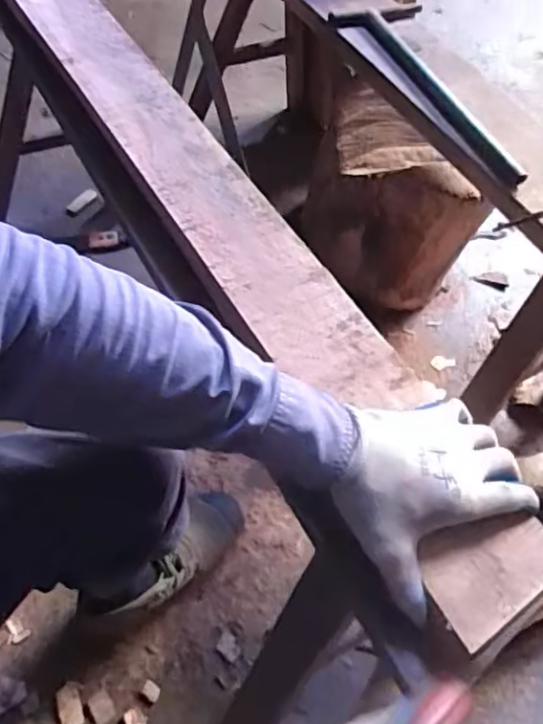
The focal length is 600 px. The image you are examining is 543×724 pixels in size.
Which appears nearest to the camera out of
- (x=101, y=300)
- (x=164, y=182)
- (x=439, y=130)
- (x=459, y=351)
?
(x=101, y=300)

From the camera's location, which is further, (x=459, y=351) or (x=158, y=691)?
(x=459, y=351)

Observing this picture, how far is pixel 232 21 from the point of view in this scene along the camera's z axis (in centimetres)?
106.1

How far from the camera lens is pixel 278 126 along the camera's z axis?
1.461 metres

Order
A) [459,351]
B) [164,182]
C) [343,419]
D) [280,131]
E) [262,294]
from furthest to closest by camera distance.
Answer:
[280,131]
[459,351]
[164,182]
[262,294]
[343,419]

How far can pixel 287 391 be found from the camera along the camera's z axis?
0.409 metres

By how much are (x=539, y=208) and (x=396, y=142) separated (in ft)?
1.215

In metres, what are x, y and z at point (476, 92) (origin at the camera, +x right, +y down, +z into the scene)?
(0.300, -0.399, 0.833)

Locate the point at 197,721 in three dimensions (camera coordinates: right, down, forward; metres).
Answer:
(-0.097, 0.443, 0.831)

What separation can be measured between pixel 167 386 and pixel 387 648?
0.253 metres

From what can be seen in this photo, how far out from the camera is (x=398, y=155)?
1028mm

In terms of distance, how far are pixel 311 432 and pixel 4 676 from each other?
648 mm

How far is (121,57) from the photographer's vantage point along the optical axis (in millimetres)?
714

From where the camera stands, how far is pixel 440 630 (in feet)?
1.458

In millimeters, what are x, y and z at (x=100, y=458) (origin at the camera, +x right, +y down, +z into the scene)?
(-129, 68, 459)

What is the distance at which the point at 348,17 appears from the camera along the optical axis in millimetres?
890

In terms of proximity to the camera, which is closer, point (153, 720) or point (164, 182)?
point (164, 182)

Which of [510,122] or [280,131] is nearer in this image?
[510,122]

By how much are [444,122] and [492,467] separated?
0.519 meters

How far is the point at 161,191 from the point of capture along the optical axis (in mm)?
592

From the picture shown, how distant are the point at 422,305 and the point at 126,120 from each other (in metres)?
0.744

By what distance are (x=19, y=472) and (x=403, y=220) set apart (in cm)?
67.1

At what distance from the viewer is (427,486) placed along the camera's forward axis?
434 millimetres
